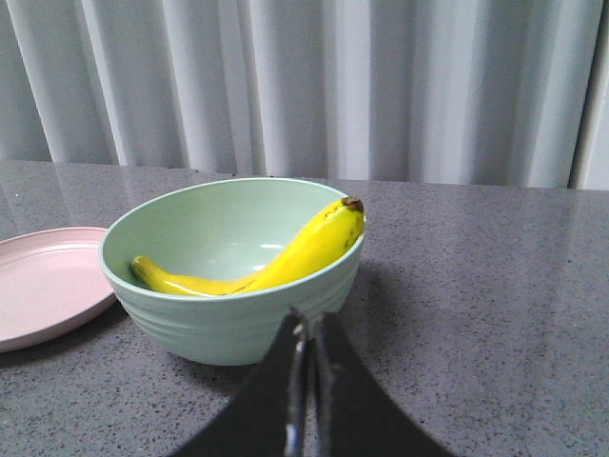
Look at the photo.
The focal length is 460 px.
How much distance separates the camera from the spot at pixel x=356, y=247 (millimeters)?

306 millimeters

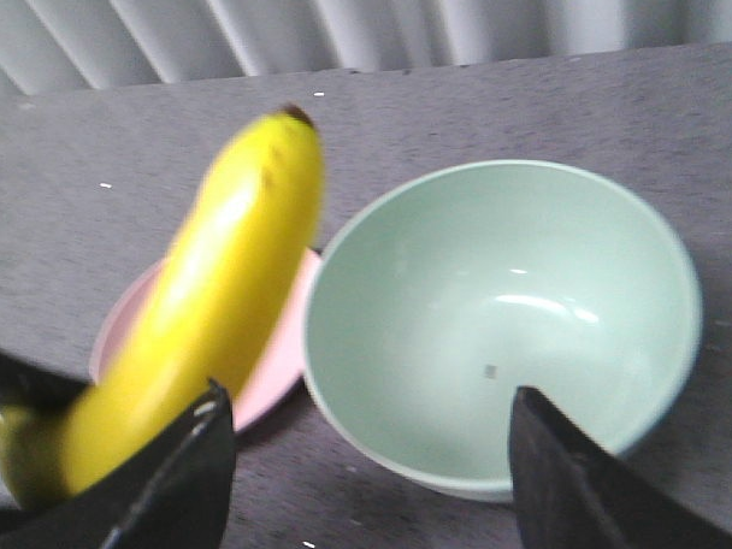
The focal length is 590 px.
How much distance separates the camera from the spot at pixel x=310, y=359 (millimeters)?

317 millimeters

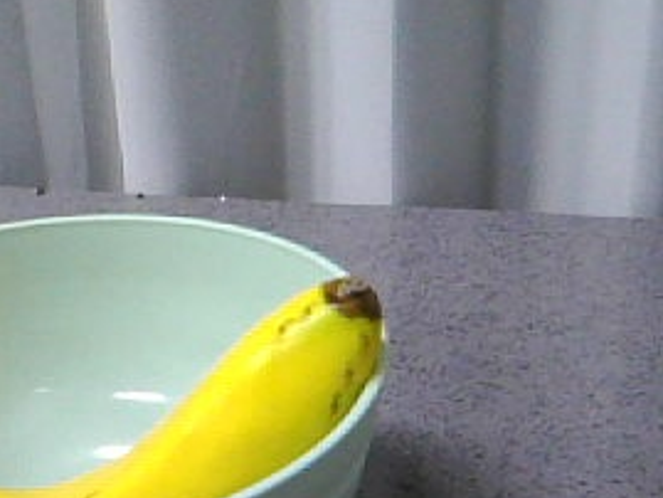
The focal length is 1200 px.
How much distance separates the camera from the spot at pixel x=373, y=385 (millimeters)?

317 millimeters

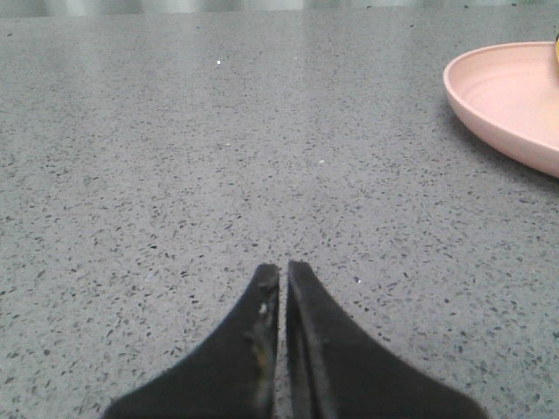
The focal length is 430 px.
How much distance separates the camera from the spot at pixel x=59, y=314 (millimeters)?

168 millimeters

